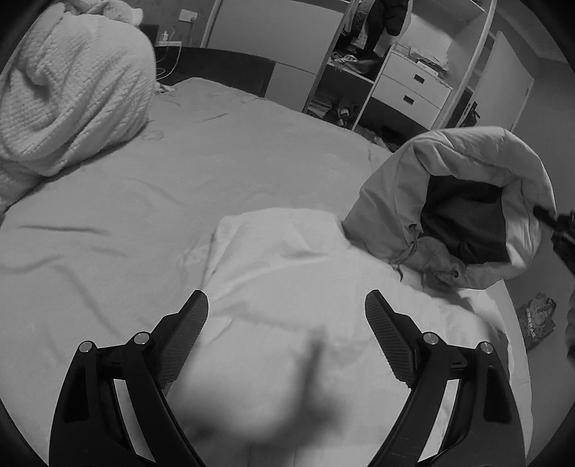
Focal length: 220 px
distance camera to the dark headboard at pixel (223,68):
84 cm
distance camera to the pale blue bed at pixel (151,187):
31 cm
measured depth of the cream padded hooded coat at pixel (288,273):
24 cm
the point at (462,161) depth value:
17 cm
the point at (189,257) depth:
24 cm
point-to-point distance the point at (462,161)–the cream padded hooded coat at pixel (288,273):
23 cm
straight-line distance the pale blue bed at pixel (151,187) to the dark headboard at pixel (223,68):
92 cm
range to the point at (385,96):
119 cm
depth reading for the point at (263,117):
69 cm
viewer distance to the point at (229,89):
84 cm
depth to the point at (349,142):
78 cm
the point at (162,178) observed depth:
34 cm
